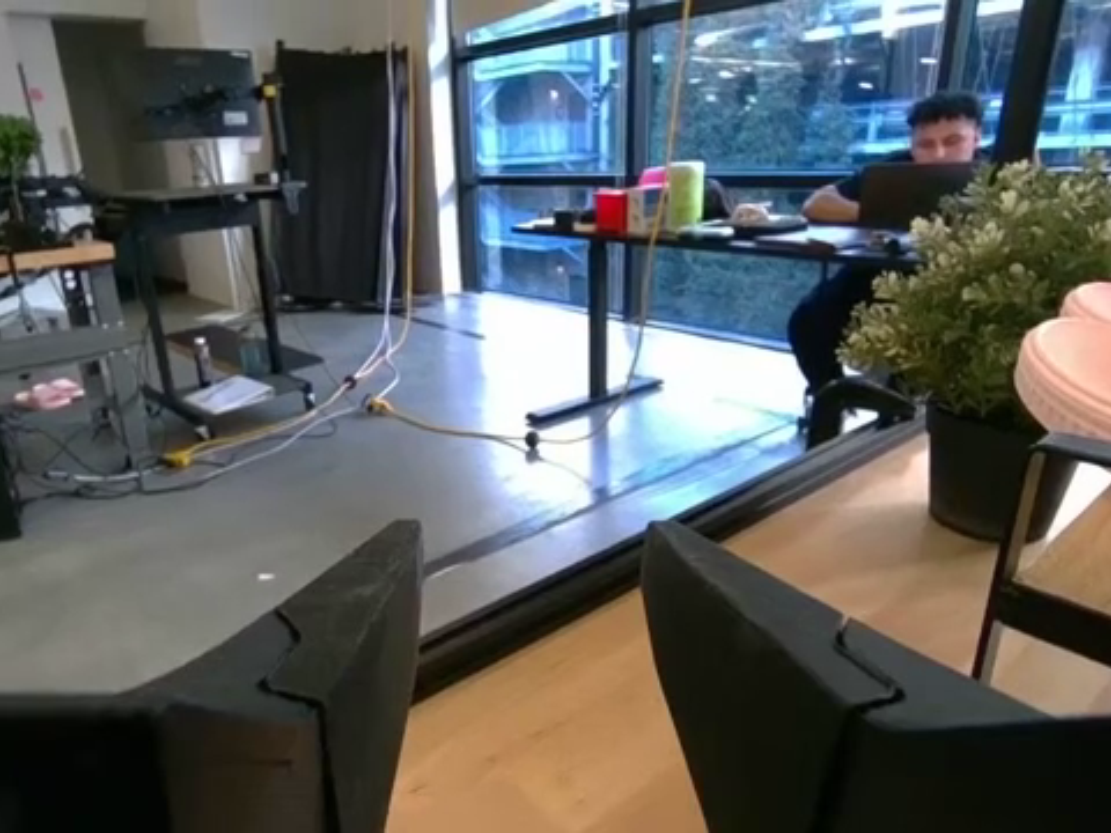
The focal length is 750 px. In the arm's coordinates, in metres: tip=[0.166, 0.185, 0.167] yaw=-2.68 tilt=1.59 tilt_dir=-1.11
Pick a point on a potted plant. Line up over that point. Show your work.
Potted plant: at (1042, 232)
Going straight down, the gripper lands: below the picture
Gap right in the picture ~ 0.294 m
Gap up in the picture ~ 0.312 m
Picture right, in the arm's axes = (cos(yaw), sin(yaw)) = (cos(-2.68), sin(-2.68)) = (-0.895, -0.445)
Picture up, in the arm's axes = (-sin(yaw), cos(yaw)) = (0.445, -0.895)
Move = gap right * picture right + gap up * picture up = 0.294 * (-0.895, -0.445) + 0.312 * (0.445, -0.895) = (-0.124, -0.410) m
New position = tip + move = (0.166, 0.185) + (-0.124, -0.410) = (0.042, -0.225) m
Length of the move = sqrt((-0.124)**2 + (-0.410)**2) = 0.428 m
Lined up already (within 0.02 m)? 0.428 >= 0.02, so no
